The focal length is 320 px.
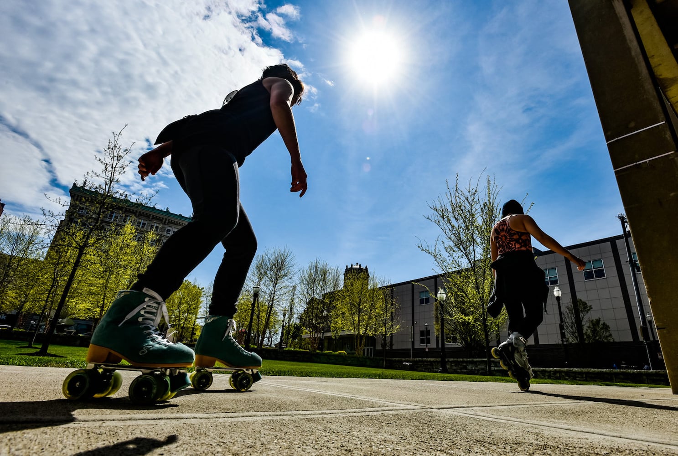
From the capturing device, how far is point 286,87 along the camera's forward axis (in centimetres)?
216

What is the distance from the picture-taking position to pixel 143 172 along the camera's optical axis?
2119 mm

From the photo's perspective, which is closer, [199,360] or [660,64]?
[199,360]

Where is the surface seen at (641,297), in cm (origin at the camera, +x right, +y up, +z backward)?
(2419, -557, -2523)

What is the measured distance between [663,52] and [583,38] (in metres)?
0.65

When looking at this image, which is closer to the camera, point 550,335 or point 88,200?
point 88,200

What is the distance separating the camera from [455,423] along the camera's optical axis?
1.05 metres

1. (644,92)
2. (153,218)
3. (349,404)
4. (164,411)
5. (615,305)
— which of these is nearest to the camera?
(164,411)

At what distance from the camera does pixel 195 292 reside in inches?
1544

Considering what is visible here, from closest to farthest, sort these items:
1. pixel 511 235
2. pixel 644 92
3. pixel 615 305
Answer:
pixel 644 92, pixel 511 235, pixel 615 305

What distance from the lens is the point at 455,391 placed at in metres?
2.71

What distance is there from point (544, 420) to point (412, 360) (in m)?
26.5

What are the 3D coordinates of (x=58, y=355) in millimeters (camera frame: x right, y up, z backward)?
(-7733, -3515, -8695)

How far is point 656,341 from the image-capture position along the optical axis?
23406mm

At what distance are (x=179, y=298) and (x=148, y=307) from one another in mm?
40836

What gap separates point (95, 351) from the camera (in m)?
1.27

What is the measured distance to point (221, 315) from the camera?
77.3 inches

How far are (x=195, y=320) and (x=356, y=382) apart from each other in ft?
133

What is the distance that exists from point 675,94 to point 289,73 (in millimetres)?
3416

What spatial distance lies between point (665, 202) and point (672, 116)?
0.95 meters

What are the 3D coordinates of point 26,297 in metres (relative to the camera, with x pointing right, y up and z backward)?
(-23.08, -5.13, -23.27)

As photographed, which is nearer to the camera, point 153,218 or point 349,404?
point 349,404

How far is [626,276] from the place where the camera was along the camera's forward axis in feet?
86.6
